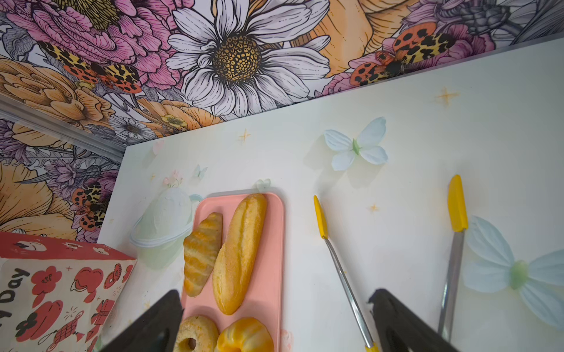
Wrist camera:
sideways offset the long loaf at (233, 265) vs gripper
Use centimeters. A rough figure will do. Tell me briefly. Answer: It's 7 centimetres to the left.
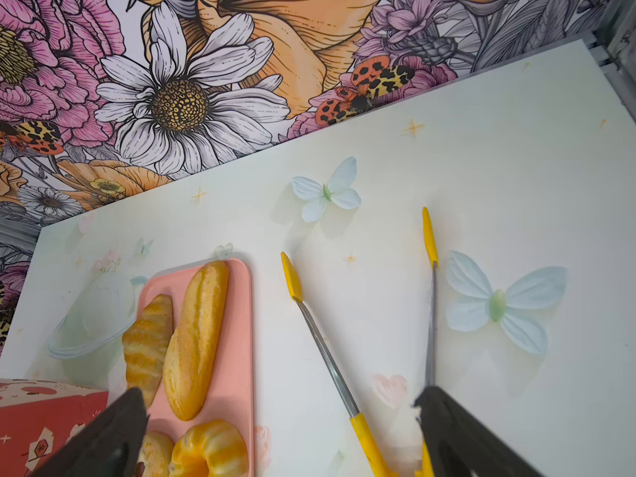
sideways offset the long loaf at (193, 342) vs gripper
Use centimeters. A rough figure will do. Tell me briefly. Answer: It's 12 centimetres to the left.
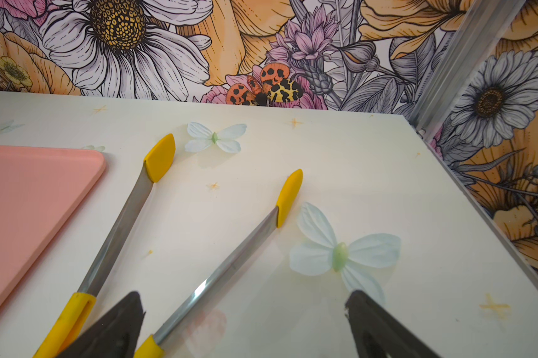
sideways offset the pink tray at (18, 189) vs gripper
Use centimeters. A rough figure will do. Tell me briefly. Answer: It's 28 centimetres to the left.
